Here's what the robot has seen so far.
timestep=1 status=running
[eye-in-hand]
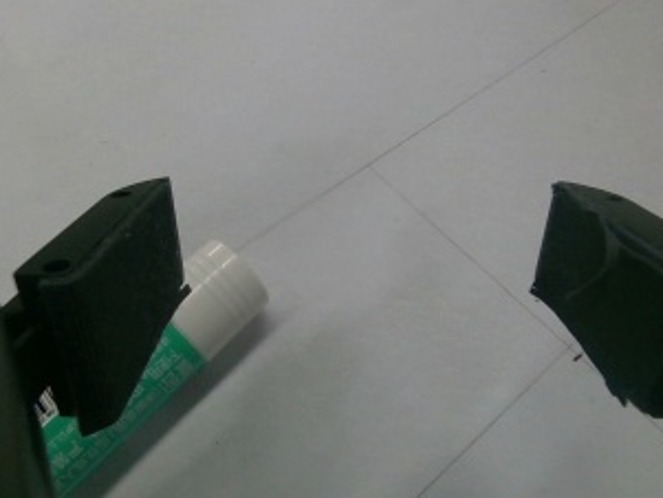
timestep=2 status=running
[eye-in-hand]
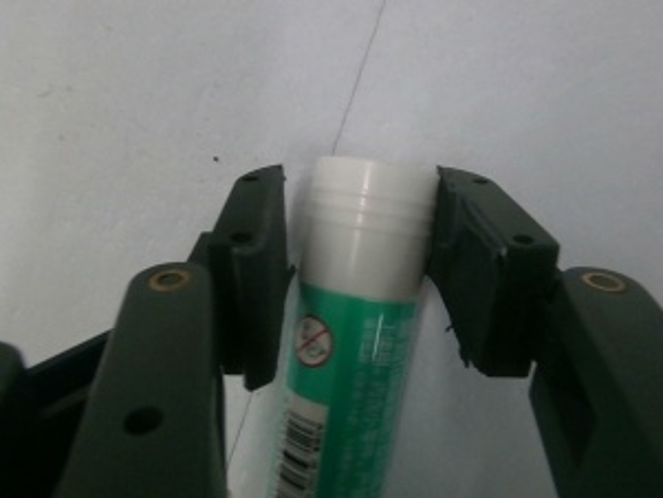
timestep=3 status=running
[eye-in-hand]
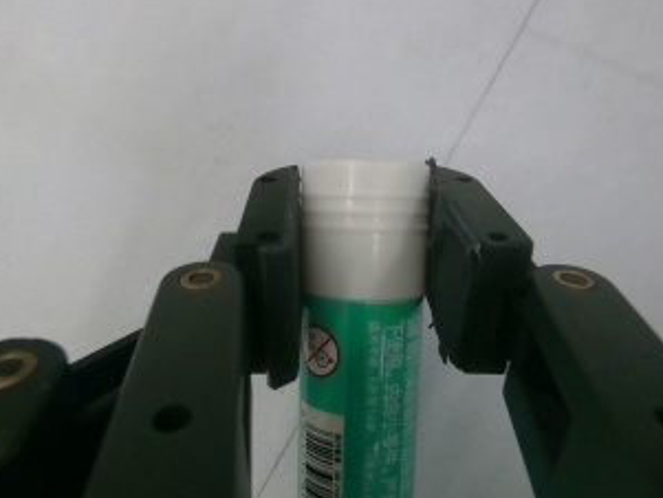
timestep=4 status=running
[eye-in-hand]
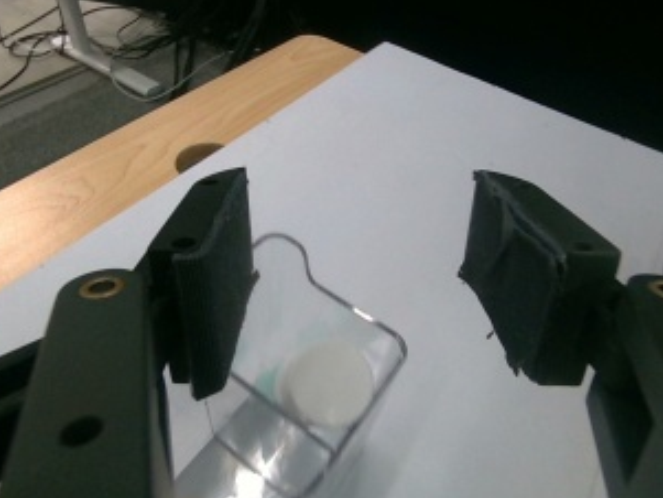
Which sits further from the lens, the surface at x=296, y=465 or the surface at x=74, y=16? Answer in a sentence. As for the surface at x=74, y=16 and the surface at x=296, y=465, the farther away is the surface at x=74, y=16.
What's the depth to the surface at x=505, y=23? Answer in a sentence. The surface at x=505, y=23 has a depth from the camera of 38.5 inches.
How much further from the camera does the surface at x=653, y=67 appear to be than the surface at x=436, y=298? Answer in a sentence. The depth of the surface at x=653, y=67 minus the depth of the surface at x=436, y=298 comes out to 23.2 inches.
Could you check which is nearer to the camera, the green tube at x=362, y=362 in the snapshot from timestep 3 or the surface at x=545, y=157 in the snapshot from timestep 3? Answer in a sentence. The nearer to the camera, of the green tube at x=362, y=362 in the snapshot from timestep 3 and the surface at x=545, y=157 in the snapshot from timestep 3, is the green tube at x=362, y=362 in the snapshot from timestep 3.
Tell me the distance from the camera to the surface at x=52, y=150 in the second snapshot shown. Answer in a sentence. From the lens, the surface at x=52, y=150 in the second snapshot shown is about 4.8 inches away.
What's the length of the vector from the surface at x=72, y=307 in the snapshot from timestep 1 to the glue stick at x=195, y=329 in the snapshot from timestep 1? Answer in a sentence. The straight-line distance between the surface at x=72, y=307 in the snapshot from timestep 1 and the glue stick at x=195, y=329 in the snapshot from timestep 1 is 2.5 inches.
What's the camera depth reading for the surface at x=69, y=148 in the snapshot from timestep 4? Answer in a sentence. The distance between the lens and the surface at x=69, y=148 in the snapshot from timestep 4 is 49.9 inches.
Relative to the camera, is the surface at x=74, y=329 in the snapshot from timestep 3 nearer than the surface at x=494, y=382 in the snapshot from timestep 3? No
